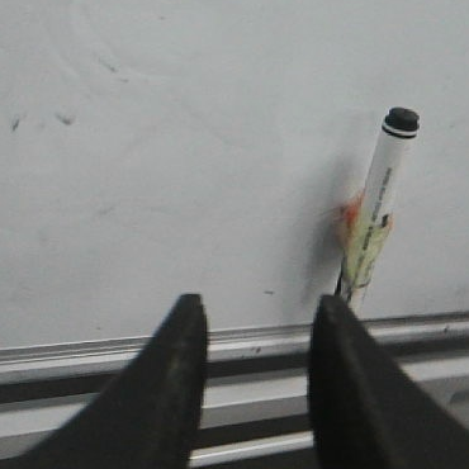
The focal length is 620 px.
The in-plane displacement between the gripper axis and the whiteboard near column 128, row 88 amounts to 4.9 centimeters to the left and 1.4 centimeters up.
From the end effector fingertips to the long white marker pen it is 17.5 centimeters.
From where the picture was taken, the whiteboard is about 23.9 centimeters away.
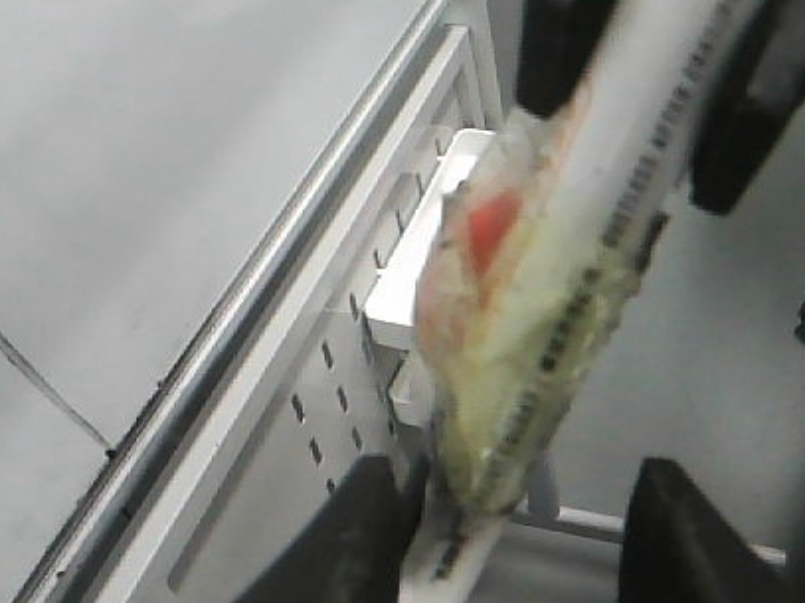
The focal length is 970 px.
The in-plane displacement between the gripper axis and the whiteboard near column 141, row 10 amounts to 13.9 centimeters to the left and 2.5 centimeters up.
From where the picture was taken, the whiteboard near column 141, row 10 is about 37.9 centimeters away.
